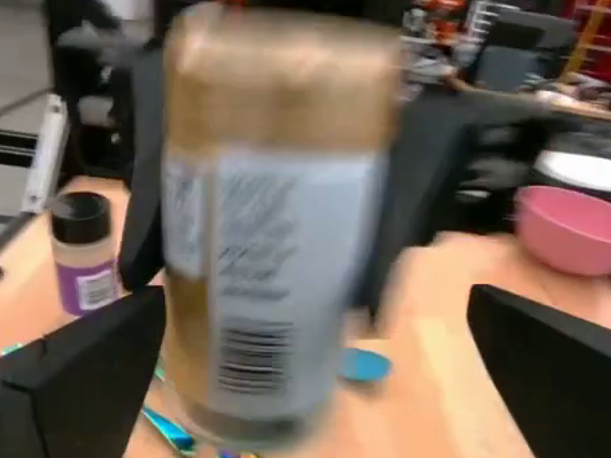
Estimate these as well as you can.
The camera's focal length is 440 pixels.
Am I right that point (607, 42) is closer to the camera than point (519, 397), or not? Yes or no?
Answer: no
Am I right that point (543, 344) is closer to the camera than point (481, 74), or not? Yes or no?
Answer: yes
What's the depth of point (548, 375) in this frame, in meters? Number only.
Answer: 0.084
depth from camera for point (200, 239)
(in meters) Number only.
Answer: 0.099
